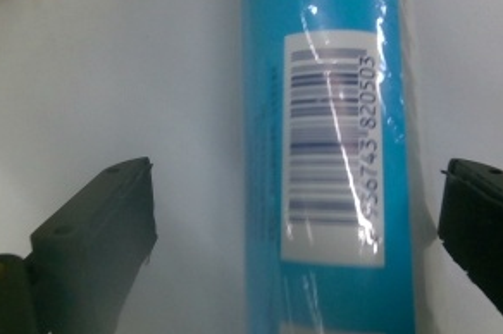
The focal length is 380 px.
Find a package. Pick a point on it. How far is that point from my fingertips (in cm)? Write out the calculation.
Where the fingertips would meet: at (292, 176), depth ≈ 11.2 cm
Package: at (328, 231), depth ≈ 9.2 cm
Forward = object depth - fingertip depth = 9.2 - 11.2 = -2.0 cm
Right of the fingertips ≈ 0.7 cm
Down from the fingertips ≈ 1.2 cm
Distance = sqrt(forward^2 + right^2 + down^2) = sqrt((-2.0)^2 + 0.7^2 + 1.2^2) = 2.4 cm
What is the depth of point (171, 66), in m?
0.156
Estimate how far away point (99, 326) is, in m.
0.071
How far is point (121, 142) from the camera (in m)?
0.150
